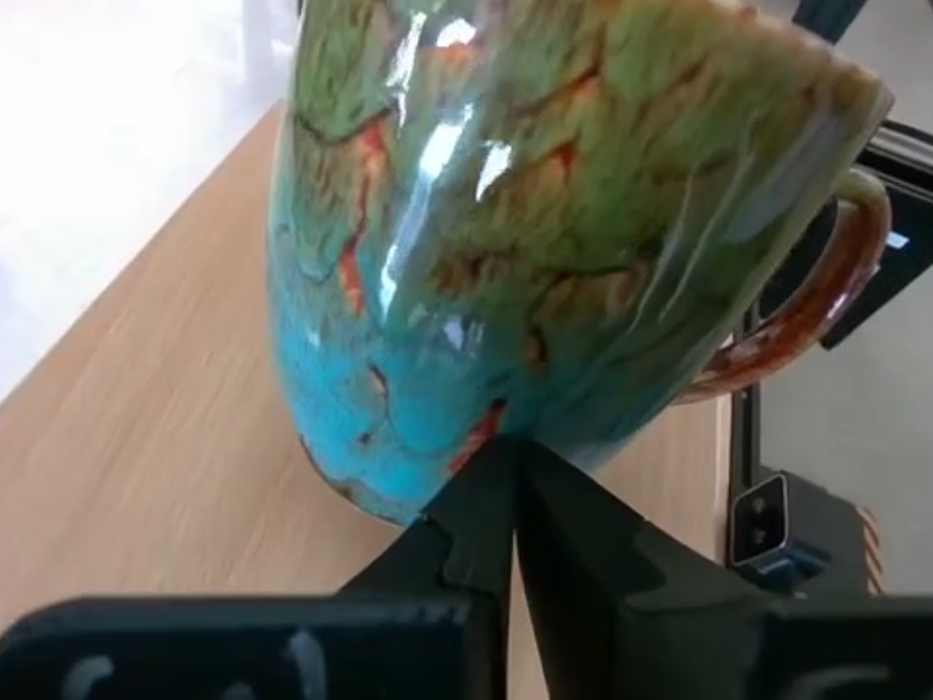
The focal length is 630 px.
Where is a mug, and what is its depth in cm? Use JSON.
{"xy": [562, 162], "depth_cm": 8.0}
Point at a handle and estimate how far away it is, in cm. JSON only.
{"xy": [792, 329], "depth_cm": 12.7}
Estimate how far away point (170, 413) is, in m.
0.167
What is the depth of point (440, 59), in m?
0.078
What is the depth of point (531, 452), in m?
0.099
